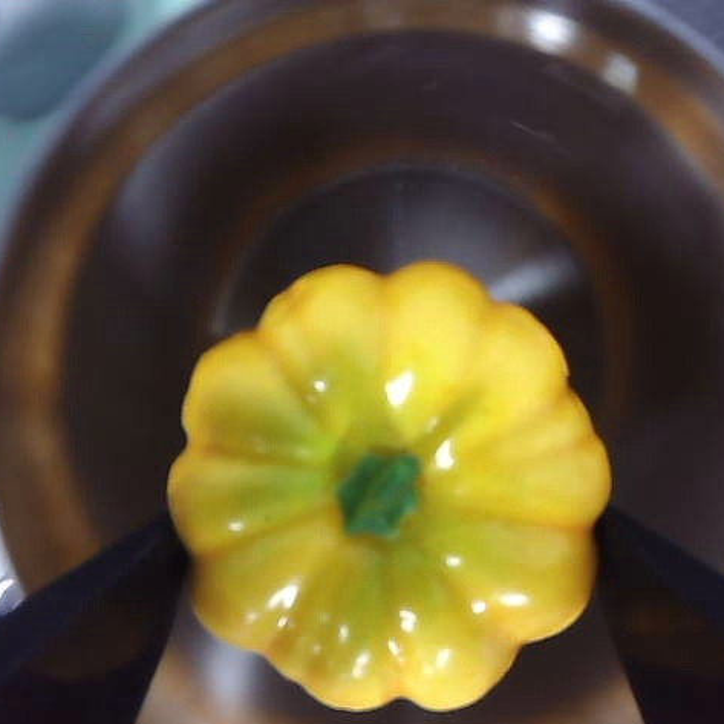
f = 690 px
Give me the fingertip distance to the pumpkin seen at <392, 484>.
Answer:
0.030 meters
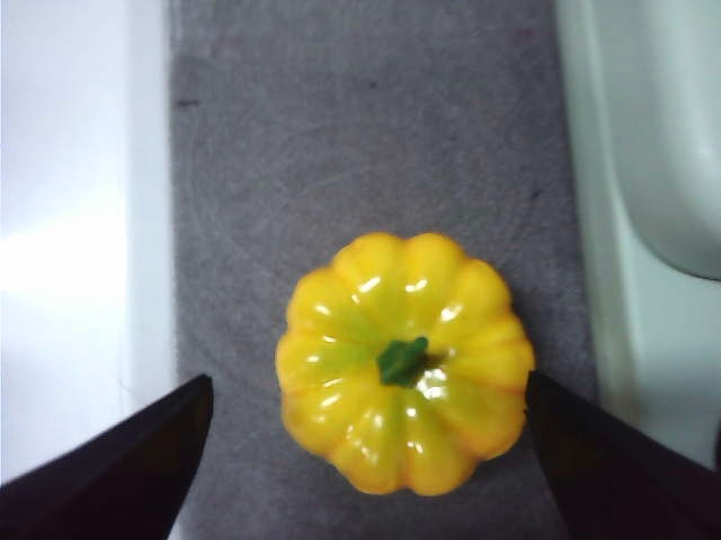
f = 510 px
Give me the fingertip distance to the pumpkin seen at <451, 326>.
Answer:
0.033 meters
